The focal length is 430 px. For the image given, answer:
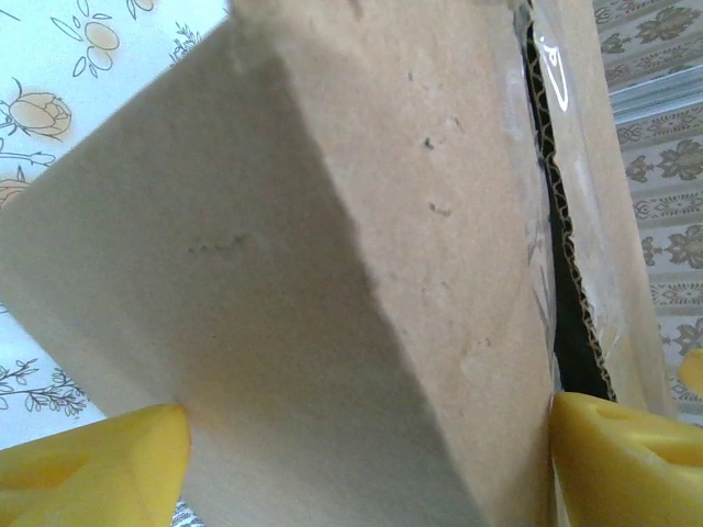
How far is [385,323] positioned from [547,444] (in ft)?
0.185

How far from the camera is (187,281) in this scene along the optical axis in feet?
0.222

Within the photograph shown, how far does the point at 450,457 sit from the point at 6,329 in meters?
0.159

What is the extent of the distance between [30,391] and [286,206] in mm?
155

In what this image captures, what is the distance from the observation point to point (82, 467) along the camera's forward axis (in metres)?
0.067

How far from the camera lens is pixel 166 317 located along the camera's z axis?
0.258ft

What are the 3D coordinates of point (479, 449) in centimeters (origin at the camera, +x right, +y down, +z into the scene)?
(1.8, 2.8, 6.3)

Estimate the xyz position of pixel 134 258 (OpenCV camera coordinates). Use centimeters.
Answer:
(-3.8, -0.1, 7.3)

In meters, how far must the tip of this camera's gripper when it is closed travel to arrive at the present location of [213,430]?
0.034

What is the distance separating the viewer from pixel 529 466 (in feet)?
0.250

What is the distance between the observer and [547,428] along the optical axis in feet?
0.278

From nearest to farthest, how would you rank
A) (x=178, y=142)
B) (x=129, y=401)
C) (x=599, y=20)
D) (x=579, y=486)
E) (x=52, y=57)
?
(x=178, y=142)
(x=579, y=486)
(x=129, y=401)
(x=52, y=57)
(x=599, y=20)

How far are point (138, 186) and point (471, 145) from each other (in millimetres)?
50

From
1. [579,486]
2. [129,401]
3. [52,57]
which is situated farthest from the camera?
[52,57]

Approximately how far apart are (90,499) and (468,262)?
0.066 meters

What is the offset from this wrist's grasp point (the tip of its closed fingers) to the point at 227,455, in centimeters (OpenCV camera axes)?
(-3.2, 1.1, 0.8)

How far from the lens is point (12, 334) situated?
147 mm

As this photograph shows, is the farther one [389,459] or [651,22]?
[651,22]

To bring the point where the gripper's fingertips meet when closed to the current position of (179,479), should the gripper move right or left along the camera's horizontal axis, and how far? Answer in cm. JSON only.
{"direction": "left", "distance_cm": 4.0}

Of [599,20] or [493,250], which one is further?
[599,20]

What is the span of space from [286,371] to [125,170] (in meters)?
0.038

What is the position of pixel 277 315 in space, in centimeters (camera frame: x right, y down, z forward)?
(-1.1, 0.7, 6.1)

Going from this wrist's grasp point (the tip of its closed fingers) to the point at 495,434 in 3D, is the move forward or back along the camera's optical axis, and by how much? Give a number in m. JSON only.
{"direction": "back", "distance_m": 0.027}

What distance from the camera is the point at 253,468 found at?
0.098 meters

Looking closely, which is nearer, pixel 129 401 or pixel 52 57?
pixel 129 401

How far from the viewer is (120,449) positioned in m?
0.072

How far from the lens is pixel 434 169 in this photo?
58mm
